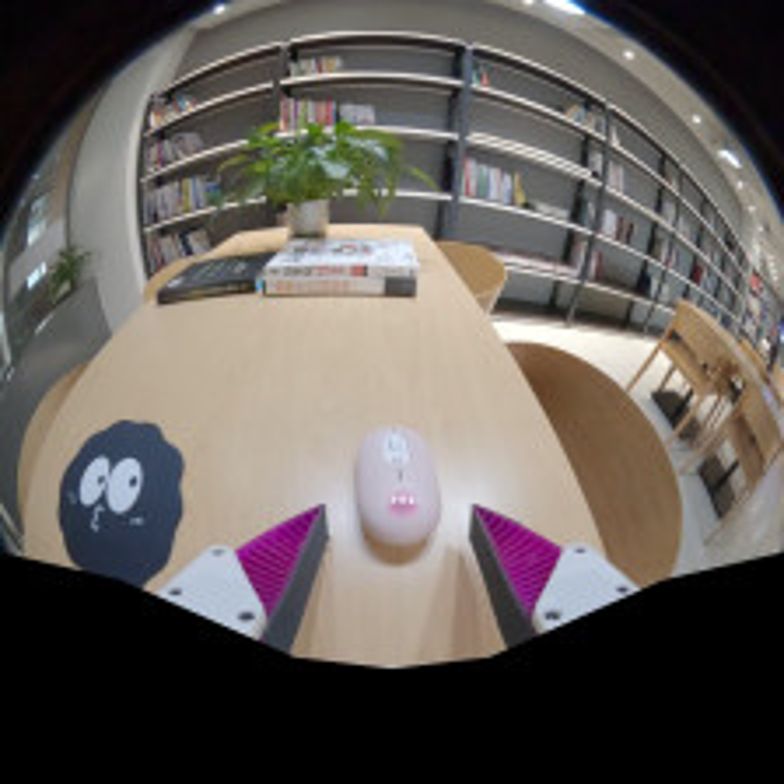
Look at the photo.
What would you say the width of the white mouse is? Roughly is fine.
~5 cm
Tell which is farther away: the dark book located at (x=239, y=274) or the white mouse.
the dark book
